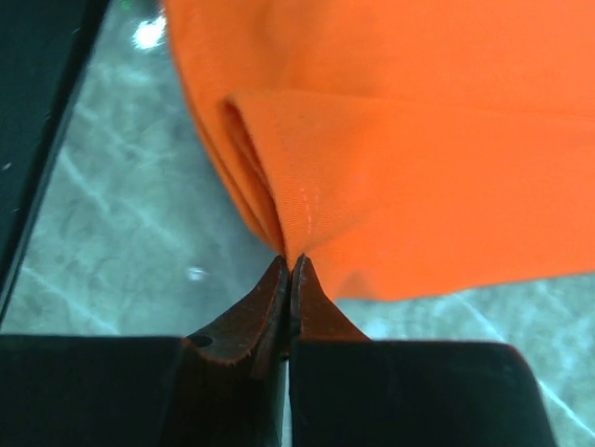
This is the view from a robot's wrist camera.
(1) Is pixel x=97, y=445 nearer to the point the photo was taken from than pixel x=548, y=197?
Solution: yes
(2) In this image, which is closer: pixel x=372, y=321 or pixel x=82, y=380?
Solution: pixel x=82, y=380
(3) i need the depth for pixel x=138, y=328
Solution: 19.9 cm
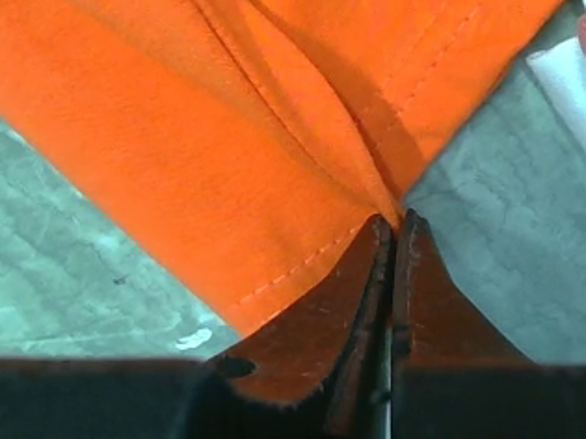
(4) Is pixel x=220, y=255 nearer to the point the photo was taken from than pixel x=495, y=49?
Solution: no
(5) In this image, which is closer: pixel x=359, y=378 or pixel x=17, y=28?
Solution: pixel x=359, y=378
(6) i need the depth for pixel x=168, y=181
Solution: 15.3 cm
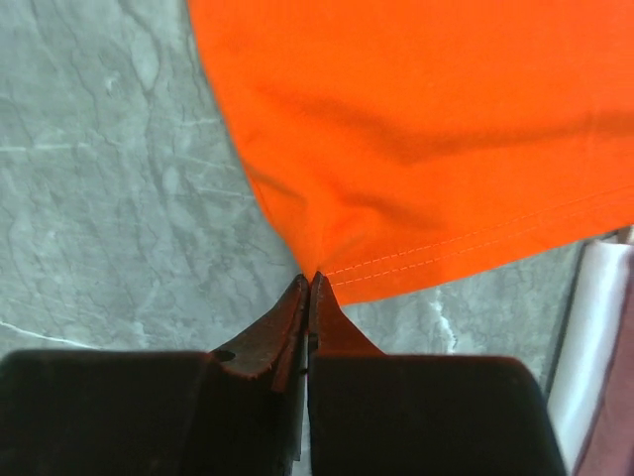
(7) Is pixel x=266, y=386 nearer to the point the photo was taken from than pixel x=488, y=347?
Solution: yes
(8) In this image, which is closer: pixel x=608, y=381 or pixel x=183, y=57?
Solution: pixel x=183, y=57
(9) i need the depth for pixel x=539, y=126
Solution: 15.1 cm
